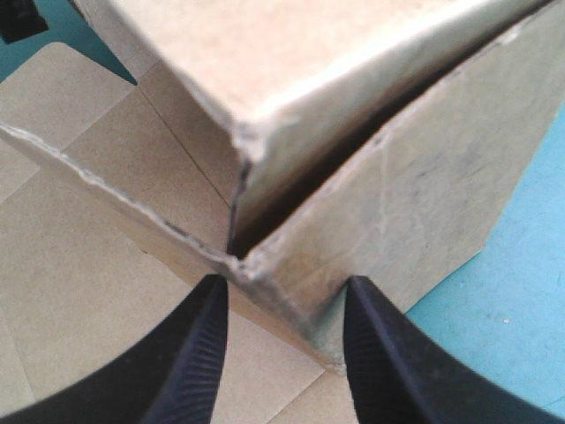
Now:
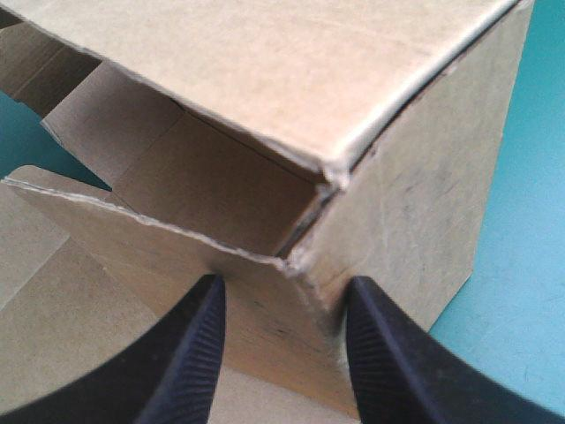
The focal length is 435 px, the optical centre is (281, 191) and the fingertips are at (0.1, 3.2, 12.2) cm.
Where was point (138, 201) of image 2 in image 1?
[161, 101]
